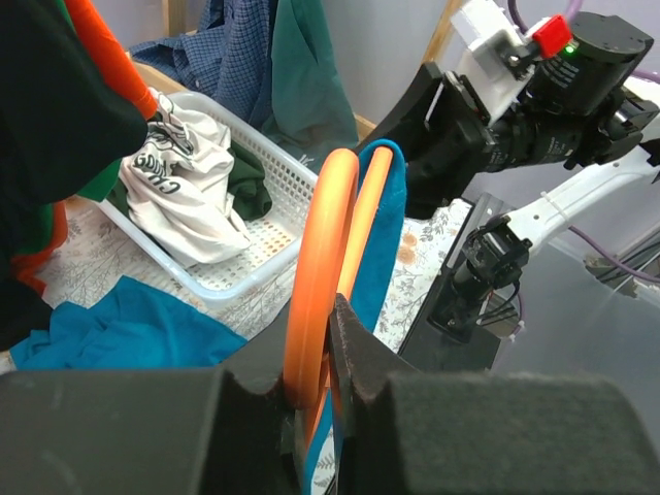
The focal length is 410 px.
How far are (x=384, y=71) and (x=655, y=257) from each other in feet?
2.017

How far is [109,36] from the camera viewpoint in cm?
30.5

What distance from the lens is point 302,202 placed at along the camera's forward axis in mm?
635

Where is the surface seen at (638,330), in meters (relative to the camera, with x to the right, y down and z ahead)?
(0.579, 0.145, 0.729)

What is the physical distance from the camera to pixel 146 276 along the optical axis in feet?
1.816

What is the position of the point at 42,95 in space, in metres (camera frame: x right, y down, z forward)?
(-0.184, -0.103, 0.263)

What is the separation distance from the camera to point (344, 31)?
2.623 feet

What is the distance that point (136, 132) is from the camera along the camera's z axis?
308 millimetres

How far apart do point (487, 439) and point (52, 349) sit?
0.509 metres

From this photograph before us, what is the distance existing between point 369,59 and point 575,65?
1.948ft

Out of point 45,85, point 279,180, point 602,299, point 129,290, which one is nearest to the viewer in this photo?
point 45,85

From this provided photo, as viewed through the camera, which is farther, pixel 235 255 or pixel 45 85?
pixel 235 255

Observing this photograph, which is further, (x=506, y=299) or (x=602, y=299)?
(x=602, y=299)

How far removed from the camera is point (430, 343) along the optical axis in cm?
60.2

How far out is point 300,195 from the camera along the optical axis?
24.86 inches

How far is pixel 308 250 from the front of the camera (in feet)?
0.271

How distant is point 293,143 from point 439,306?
372mm
